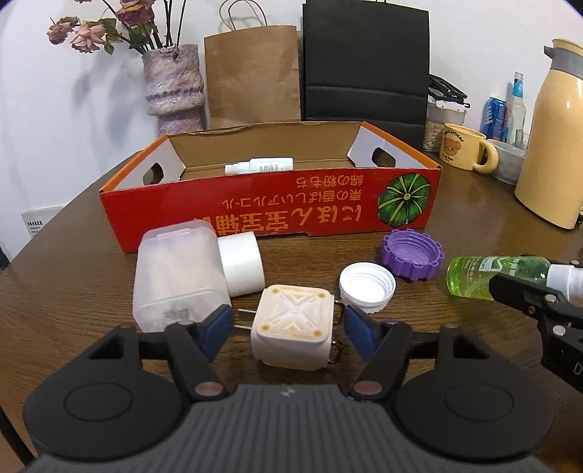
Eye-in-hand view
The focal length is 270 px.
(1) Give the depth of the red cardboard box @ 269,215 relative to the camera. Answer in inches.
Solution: 9.5 inches.
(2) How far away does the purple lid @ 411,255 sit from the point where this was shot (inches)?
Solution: 8.3 inches.
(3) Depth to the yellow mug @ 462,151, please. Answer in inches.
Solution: 17.2 inches.
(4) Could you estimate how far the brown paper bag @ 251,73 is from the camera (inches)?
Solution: 19.2 inches.
